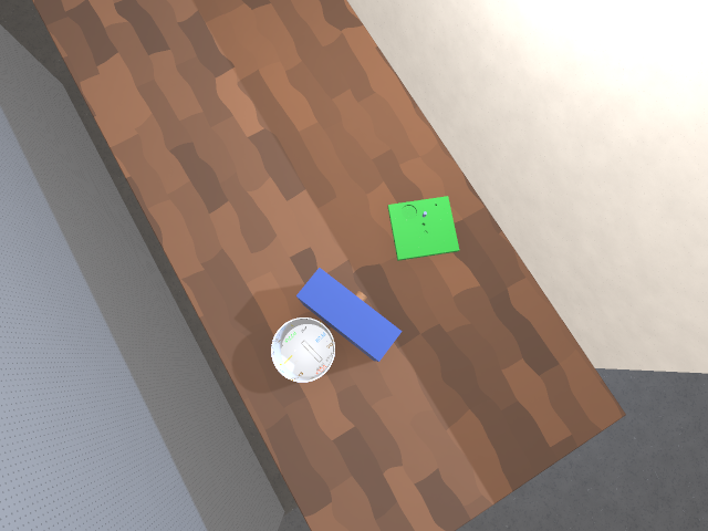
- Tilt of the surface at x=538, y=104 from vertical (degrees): 0°
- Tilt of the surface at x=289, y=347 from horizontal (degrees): 0°
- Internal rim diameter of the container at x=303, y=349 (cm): 10.3 centimetres
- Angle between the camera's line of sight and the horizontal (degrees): 79°
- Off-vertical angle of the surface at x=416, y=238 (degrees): 90°
